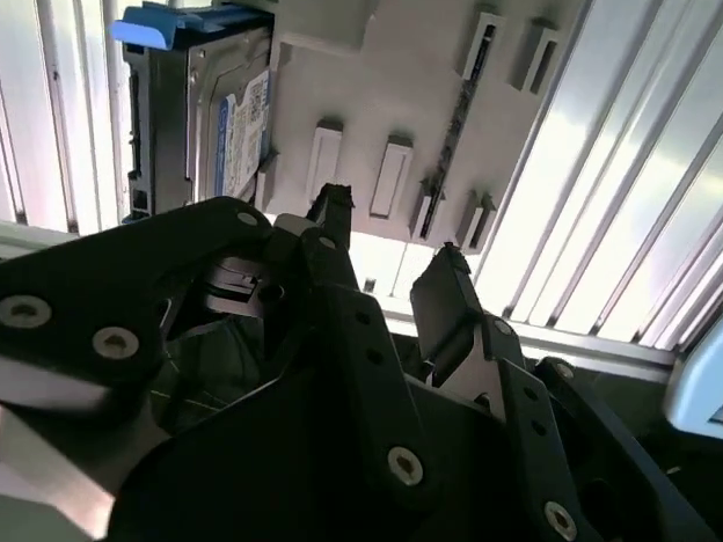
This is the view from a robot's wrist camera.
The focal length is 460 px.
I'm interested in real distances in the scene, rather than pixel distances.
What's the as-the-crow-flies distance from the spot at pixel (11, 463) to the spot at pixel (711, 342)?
439 mm
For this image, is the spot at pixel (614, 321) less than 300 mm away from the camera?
no
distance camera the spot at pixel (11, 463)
62 mm
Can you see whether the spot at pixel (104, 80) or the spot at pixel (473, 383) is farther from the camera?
the spot at pixel (104, 80)
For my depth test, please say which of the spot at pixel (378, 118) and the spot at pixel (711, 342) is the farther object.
the spot at pixel (711, 342)
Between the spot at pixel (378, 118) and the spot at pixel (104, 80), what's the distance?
182 mm
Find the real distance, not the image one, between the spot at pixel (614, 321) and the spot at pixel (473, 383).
338 mm
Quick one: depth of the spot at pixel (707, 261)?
353 mm
